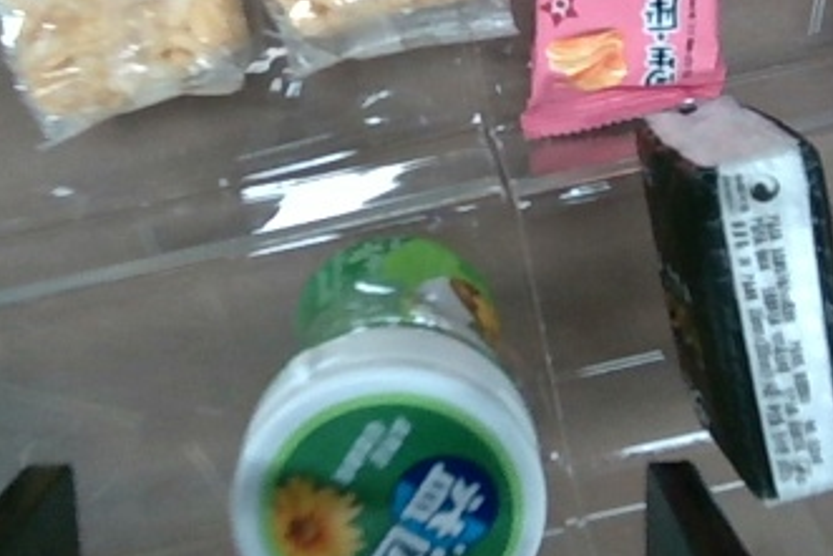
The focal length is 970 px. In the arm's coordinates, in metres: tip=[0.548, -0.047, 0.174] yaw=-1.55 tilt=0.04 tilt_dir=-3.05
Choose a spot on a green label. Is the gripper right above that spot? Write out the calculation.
Green label: pixel (388, 501)
Spot straight below the gripper: (374, 445)
Offset right in the picture ≈ 0.003 m
Offset up in the picture ≈ -0.010 m
Picture right, in the arm's axes = (cos(yaw), sin(yaw)) = (cos(-1.55), sin(-1.55)) = (0.021, -1.000)
Picture up, in the arm's axes = (-sin(yaw), cos(yaw)) = (1.000, 0.021)
Move = offset right · picture right + offset up · picture up = 0.003 · (0.021, -1.000) + (-0.010) · (1.000, 0.021) = (-0.010, -0.003) m
New position = tip + move = (0.548, -0.047) + (-0.010, -0.003) = (0.538, -0.050) m
Distance to move = √((-0.010)² + (-0.003)²) = 0.010 m
Lined up (within 0.02 m)? 0.010 < 0.02, so yes
